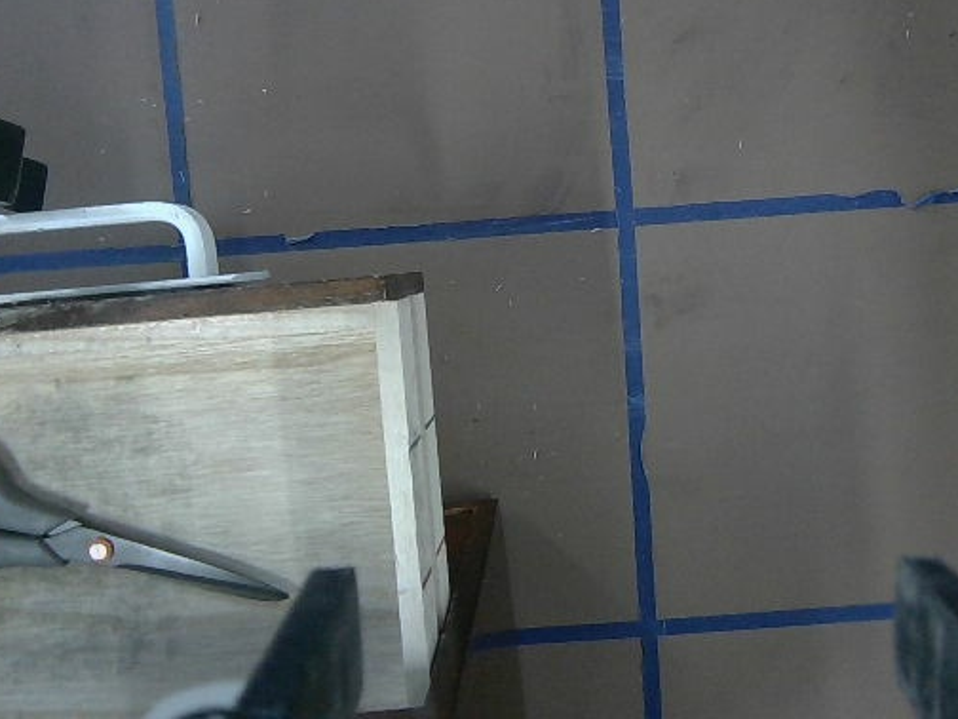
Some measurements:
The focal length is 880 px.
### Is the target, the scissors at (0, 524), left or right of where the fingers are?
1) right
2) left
2) left

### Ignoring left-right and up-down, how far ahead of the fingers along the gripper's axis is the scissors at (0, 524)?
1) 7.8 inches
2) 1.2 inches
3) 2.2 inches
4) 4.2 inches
1) 7.8 inches

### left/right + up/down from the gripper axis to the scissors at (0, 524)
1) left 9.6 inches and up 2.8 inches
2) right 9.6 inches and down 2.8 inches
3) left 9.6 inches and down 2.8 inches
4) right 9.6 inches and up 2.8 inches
3) left 9.6 inches and down 2.8 inches

